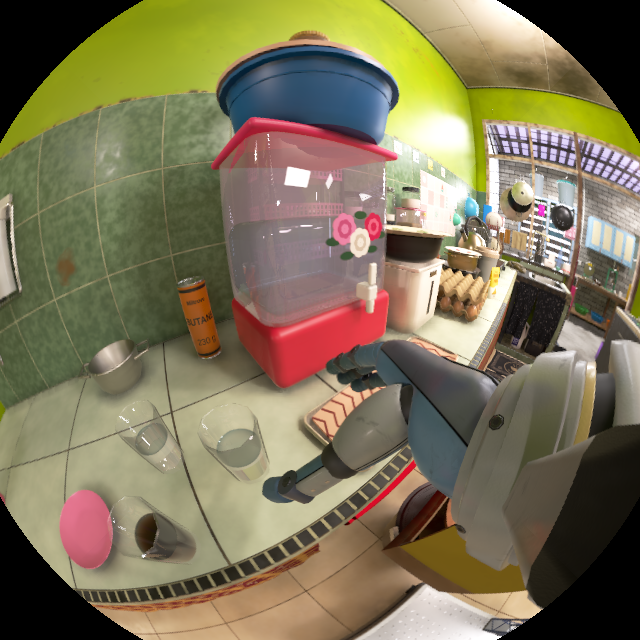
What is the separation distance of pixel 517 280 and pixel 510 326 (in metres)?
0.431

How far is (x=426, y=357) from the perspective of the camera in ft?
0.271

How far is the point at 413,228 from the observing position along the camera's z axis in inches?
24.87

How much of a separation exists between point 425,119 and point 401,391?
1.718 meters

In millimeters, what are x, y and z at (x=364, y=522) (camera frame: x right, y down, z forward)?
(194, 884, 660)

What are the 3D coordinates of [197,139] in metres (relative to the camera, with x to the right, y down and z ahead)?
(-0.338, -0.497, 0.394)

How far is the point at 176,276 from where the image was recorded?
1.711 feet

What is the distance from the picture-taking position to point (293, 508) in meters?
0.201

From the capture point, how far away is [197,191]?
0.467 m

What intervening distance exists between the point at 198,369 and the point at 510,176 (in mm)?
5291

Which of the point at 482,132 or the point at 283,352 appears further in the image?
the point at 482,132

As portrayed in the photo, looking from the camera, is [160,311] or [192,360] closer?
[192,360]

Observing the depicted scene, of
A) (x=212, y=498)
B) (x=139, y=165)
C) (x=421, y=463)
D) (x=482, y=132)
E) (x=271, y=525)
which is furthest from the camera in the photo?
(x=482, y=132)

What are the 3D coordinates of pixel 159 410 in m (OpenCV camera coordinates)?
(-0.316, 0.178, 0.328)

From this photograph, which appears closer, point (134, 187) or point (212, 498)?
point (212, 498)

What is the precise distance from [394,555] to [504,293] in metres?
1.189

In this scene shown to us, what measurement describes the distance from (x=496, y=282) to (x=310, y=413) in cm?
96.8

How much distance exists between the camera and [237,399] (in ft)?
1.226

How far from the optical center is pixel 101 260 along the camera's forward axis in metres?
0.358

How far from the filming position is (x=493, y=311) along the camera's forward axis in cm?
66.9

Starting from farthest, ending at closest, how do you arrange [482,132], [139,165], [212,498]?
[482,132] → [139,165] → [212,498]

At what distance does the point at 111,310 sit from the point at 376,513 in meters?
1.249

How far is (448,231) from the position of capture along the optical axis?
4.901ft
